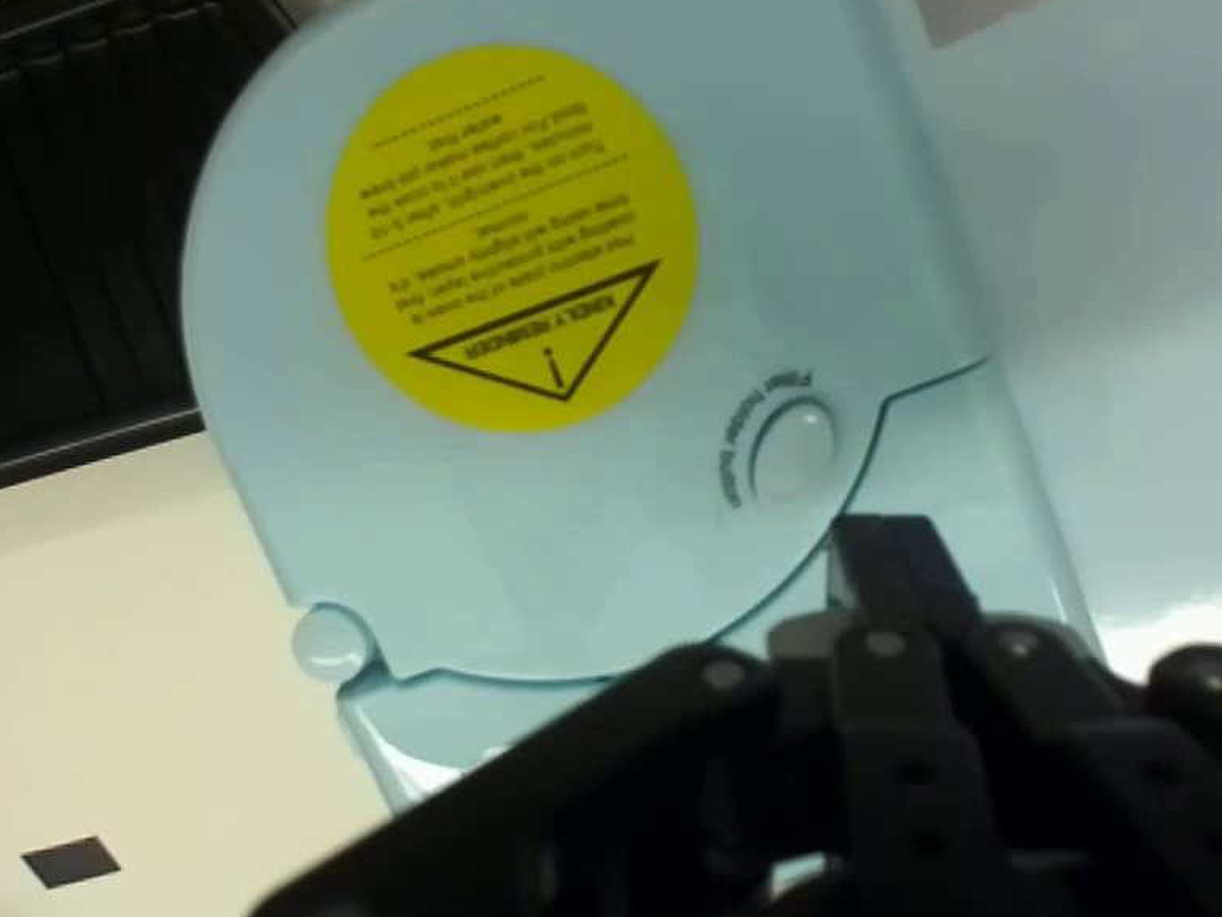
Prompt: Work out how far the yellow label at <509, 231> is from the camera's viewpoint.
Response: 19.8 cm.

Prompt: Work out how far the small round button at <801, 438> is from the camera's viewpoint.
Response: 19.8 cm.

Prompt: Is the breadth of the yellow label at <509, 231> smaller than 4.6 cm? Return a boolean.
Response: False

